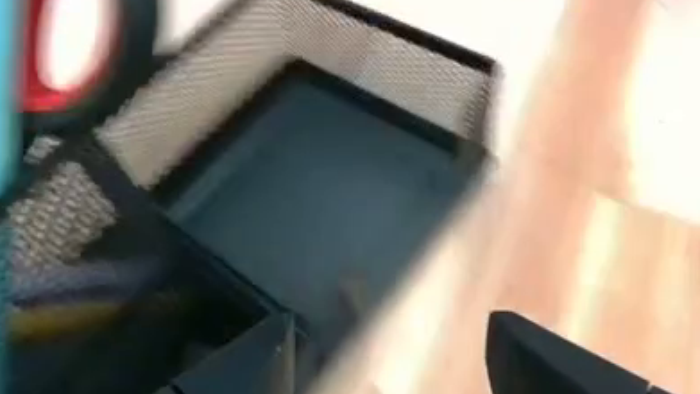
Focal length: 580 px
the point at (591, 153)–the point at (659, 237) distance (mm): 43
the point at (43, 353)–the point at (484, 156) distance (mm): 171
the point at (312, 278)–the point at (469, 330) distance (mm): 58
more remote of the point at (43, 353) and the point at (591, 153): point at (591, 153)
